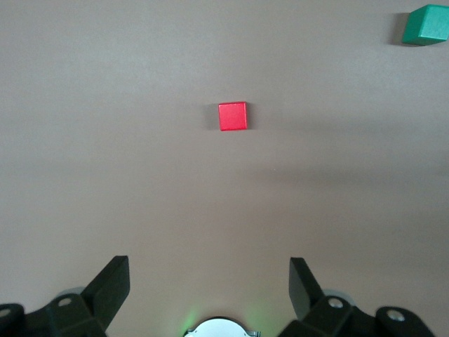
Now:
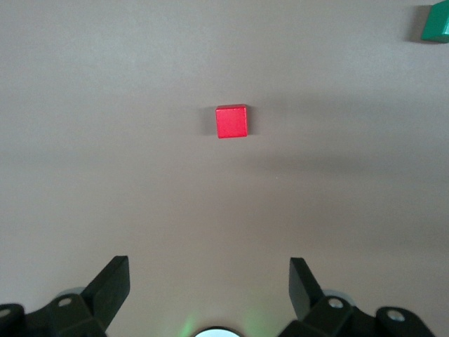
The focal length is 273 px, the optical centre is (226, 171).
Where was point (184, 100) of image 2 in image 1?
[190, 97]
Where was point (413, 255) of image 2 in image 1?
[406, 245]
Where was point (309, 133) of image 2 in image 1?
[303, 127]
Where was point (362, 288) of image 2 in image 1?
[358, 278]
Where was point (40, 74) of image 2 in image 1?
[61, 75]
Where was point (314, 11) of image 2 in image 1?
[306, 18]
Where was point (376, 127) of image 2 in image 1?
[365, 122]
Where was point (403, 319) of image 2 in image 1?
on the gripper
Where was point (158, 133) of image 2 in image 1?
[166, 128]
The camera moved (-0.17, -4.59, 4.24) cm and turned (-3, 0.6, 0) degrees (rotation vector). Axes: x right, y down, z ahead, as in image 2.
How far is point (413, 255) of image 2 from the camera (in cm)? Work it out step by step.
Same point in image 1: (406, 245)
Lens distortion: small
Corrected for the turn = (406, 245) rotated by (3, -0.6, 0) degrees = (400, 229)
Disparity in y = 229 − 255 = -26 px
Pixels from centre = 229 − 171 = 58 px
Depth = (focal length × move down − pixels from centre × move ahead) ÷ disparity = (273 × (-4.59) − 58 × 4.24) ÷ (-26) = (-1253.07 − 245.92) ÷ (-26) = -1498.99 ÷ (-26) = 57.7 cm
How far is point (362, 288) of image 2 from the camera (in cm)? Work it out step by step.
Same point in image 1: (358, 278)
Lens distortion: small
Corrected for the turn = (358, 278) rotated by (3, -0.6, 0) degrees = (352, 261)
Disparity in y = 261 − 288 = -27 px
Pixels from centre = 261 − 171 = 90 px
Depth = (focal length × move down − pixels from centre × move ahead) ÷ disparity = (273 × (-4.59) − 90 × 4.24) ÷ (-27) = (-1253.07 − 381.6) ÷ (-27) = -1634.67 ÷ (-27) = 60.5 cm
